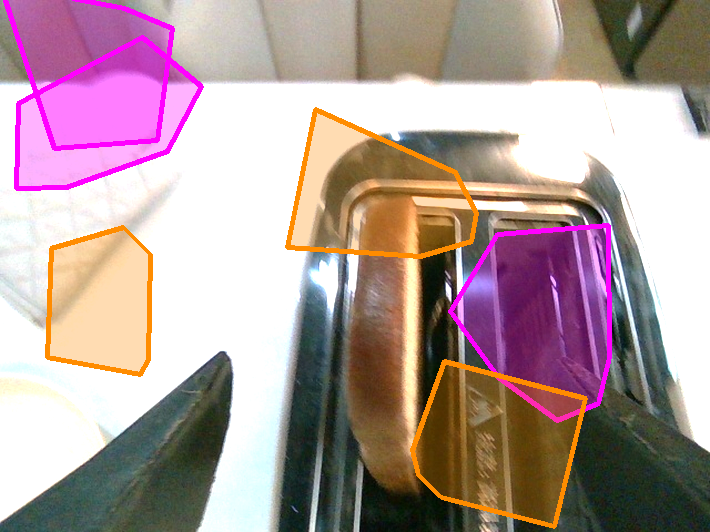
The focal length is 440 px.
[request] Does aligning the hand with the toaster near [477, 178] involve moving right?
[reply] Yes.
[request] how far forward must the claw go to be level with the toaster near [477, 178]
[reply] About 12.8 cm.
